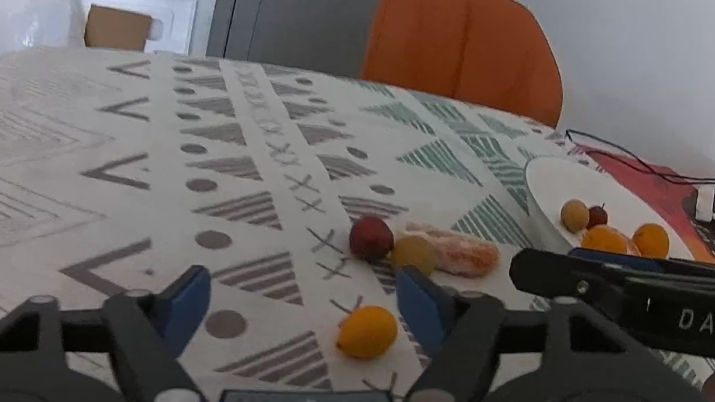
the small red round fruit seen at column 370, row 235 aperture needed: 0.024 m
